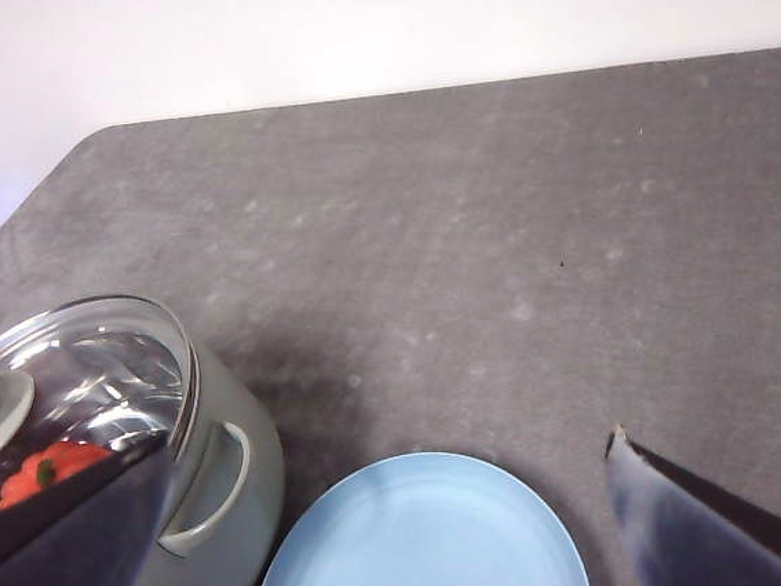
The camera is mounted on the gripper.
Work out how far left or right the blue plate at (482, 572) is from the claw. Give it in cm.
1.1 cm to the right or so.

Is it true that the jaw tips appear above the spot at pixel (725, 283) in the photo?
No.

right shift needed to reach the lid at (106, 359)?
No

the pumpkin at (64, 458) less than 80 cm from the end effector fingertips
Yes

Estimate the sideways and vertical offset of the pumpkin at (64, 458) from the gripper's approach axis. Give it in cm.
The gripper should go 20.9 cm to the left and 14.9 cm down.

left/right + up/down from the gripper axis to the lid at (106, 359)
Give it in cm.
The sideways and vertical offset from the gripper's axis to the lid at (106, 359) is 20.8 cm to the left and 11.4 cm down.

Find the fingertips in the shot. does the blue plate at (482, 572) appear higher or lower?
In the shot, the blue plate at (482, 572) appears lower than the fingertips.

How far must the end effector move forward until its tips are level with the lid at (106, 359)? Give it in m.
The lid at (106, 359): 0.304 m.

